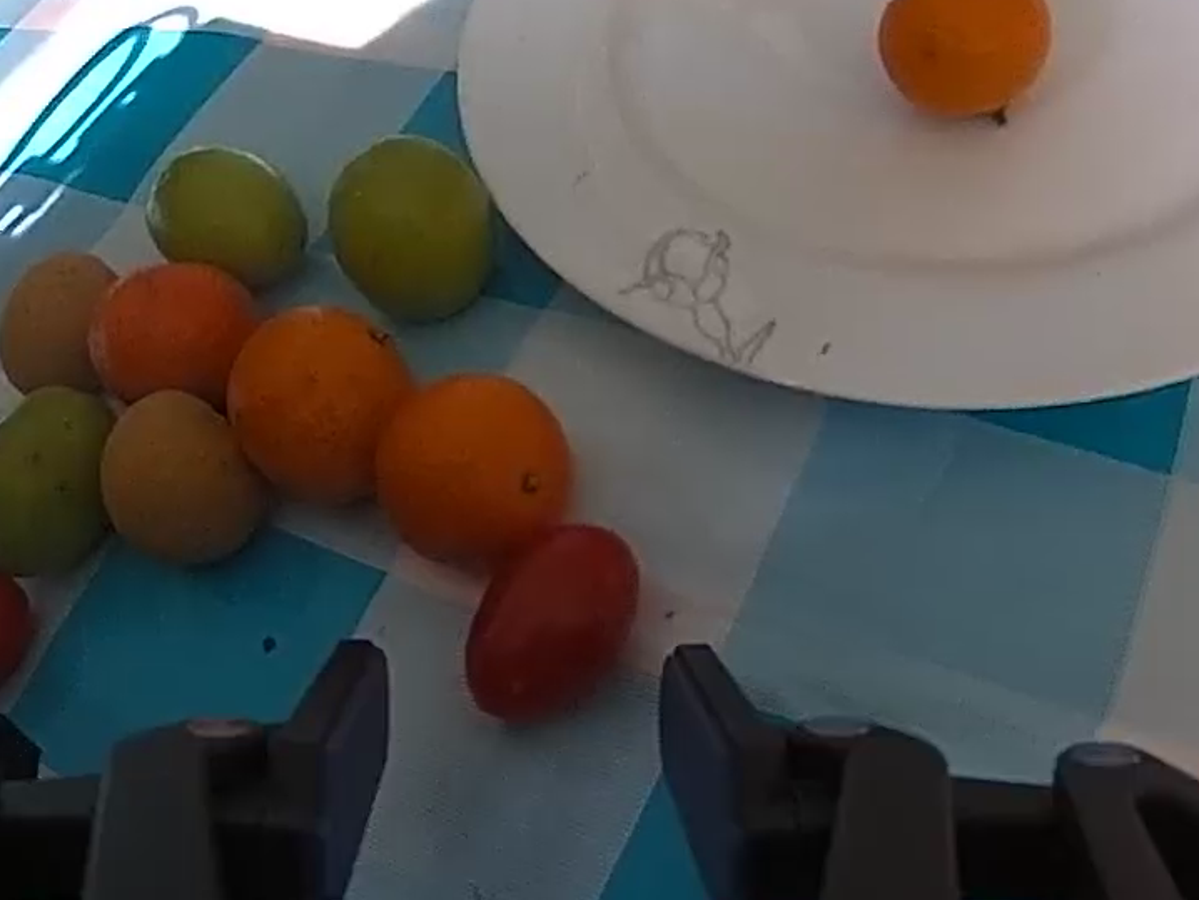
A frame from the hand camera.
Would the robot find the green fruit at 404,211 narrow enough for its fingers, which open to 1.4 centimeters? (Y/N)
N
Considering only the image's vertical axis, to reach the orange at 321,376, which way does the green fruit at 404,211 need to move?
Down
